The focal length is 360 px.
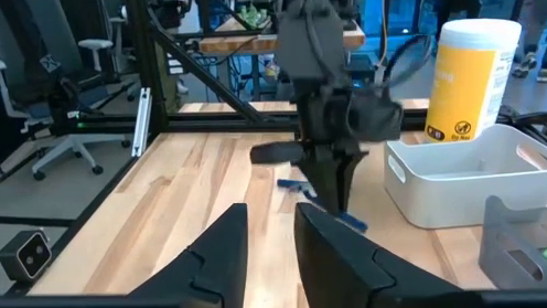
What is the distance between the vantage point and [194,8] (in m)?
1.885

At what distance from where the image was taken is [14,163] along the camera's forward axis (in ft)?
7.584

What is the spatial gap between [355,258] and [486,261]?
414 mm

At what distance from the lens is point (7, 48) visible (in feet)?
6.235

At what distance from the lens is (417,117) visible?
769 mm

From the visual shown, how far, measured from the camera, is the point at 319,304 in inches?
3.35

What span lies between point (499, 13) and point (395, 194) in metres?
4.338

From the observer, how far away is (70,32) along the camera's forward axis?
2163 millimetres

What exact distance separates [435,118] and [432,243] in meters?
0.269

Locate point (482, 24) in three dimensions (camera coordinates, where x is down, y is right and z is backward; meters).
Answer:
(-0.199, 0.321, -0.584)

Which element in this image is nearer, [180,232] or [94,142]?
[180,232]

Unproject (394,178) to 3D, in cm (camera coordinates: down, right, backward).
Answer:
(3.4, 16.8, -51.8)

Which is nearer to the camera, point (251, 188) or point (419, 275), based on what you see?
point (419, 275)

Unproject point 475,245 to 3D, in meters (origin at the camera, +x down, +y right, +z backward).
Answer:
(0.112, 0.245, -0.455)

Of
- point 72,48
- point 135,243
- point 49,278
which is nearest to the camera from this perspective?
point 49,278

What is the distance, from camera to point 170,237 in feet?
1.579

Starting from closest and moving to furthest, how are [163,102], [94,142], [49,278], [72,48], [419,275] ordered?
[419,275], [49,278], [163,102], [72,48], [94,142]

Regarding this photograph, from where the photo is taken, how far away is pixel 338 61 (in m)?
0.317

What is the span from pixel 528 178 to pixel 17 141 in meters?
2.875

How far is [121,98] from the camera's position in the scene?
2825 millimetres

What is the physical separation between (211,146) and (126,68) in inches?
101.94

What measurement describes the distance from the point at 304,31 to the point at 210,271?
0.285 meters

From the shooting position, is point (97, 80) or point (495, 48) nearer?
point (495, 48)
